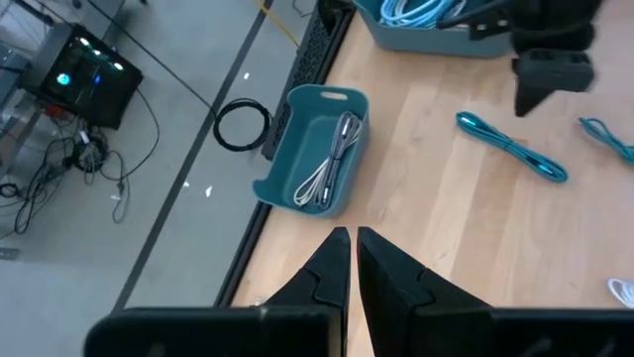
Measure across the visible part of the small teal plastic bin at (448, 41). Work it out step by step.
Physical span ≈ 22.7 cm
Edges: (363, 19), (500, 56)
Apparent span = √((500 − 363)² + (56 − 19)²) = 142 px
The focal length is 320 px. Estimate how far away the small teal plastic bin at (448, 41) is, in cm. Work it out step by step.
Depth = focal length × physical span / apparent span = 320 × 22.7 / 142 = 51.2 cm
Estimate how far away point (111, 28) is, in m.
2.354
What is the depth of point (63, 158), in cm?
222.9
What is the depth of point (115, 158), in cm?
207.9
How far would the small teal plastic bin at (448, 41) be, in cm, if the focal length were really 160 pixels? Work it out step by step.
Depth = focal length × physical span / apparent span = 160 × 22.7 / 142 = 25.6 cm
